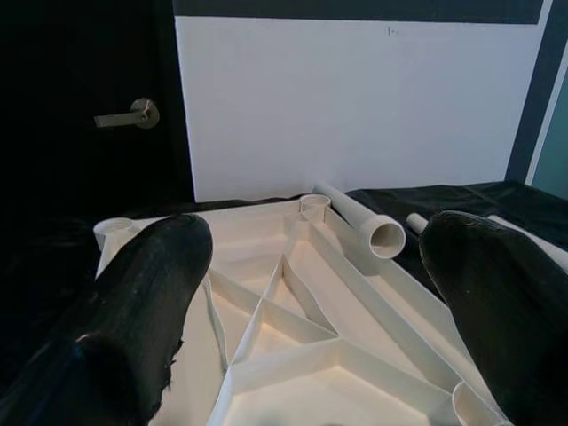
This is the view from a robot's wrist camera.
**Question:** The point at 502,327 from the point at 381,325, distance? In centimeters, please.
**Answer:** 26.7 centimeters.

**Question:** How much distance separates the camera from the point at 183,51? In centimeters, please.
**Answer:** 59.4 centimeters.

**Question:** Tell me how far into the scene the point at 523,302 sits, measured from the camera. In centimeters, please.
**Answer:** 6.4 centimeters.

**Question:** How far does the camera sit from the point at 381,325? In centimeters, please.
**Answer:** 32.2 centimeters.

**Question:** Give the depth of the point at 502,327 relative to the camera. In centimeters, please.
**Answer:** 7.0 centimeters.

**Question:** Any idea how far the point at 431,388 is from the point at 166,295? In centimeters, please.
**Answer:** 24.5 centimeters.

**Question:** If you measured straight from the point at 523,302 to the point at 183,51 with a ruler, what would you get? In centimeters, please.
**Answer:** 63.7 centimeters.

**Question:** What's the distance from my viewpoint to the point at 342,185? In centimeters, please.
**Answer:** 73.4 centimeters.

